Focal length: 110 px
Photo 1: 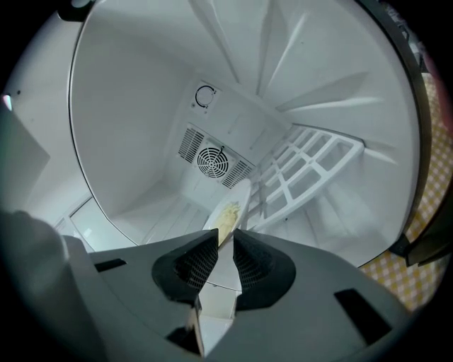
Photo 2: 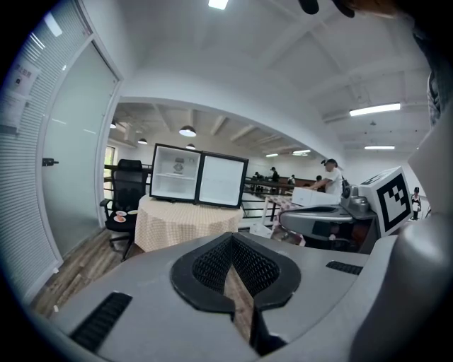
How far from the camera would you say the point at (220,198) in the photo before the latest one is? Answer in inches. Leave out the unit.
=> 12.8
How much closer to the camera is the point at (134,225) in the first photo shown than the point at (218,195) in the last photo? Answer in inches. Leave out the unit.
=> 27.8
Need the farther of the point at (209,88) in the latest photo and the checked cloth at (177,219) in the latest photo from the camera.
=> point at (209,88) in the latest photo
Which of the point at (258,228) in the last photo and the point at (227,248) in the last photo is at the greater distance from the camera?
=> point at (258,228) in the last photo
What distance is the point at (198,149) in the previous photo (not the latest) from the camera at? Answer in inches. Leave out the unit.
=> 10.0
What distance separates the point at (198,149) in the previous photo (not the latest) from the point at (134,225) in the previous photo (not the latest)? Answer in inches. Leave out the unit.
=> 10.0
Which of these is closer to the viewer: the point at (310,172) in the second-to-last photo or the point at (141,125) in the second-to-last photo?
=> point at (310,172) in the second-to-last photo
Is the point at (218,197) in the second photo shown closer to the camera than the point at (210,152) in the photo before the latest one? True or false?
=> false
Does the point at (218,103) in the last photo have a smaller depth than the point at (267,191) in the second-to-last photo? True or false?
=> false
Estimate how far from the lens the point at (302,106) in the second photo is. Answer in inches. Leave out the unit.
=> 91.6
